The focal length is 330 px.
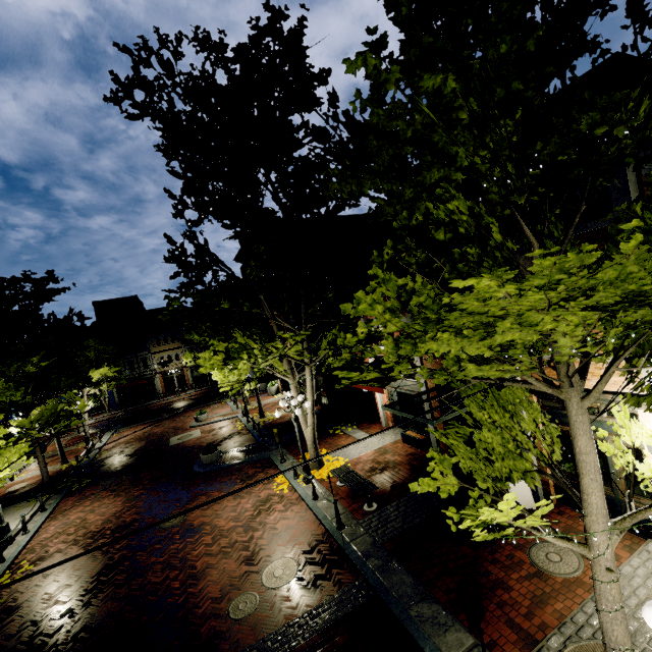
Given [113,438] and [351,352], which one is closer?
[351,352]

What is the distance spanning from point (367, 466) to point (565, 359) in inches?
424

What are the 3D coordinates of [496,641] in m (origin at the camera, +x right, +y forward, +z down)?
(3.05, 5.83, 5.64)

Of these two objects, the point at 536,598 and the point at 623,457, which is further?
the point at 536,598

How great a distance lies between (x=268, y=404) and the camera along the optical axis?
27078 mm

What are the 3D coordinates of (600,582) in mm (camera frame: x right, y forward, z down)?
(3780, 4488, 3528)

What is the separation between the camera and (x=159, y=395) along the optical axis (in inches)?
1649

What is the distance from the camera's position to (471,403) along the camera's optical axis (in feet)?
16.5

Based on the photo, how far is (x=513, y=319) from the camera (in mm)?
3430

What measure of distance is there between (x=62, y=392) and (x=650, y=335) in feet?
78.6

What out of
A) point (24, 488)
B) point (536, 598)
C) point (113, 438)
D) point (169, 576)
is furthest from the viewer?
point (113, 438)

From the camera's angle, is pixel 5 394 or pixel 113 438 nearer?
pixel 5 394

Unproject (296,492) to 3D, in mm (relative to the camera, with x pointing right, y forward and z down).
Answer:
(-1111, 12477, 6375)

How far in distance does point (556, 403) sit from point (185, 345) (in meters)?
42.2

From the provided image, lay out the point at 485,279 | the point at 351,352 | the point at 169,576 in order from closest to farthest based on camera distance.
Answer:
the point at 485,279 < the point at 351,352 < the point at 169,576

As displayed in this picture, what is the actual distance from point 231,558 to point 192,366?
136 ft

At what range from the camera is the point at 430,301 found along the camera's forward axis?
4168mm

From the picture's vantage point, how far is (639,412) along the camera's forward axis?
22.1ft

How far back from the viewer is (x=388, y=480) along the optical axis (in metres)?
11.8

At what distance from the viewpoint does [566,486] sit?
481cm

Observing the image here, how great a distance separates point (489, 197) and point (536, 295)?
1500 mm

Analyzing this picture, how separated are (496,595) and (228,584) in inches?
257

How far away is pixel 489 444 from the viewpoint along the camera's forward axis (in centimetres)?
460
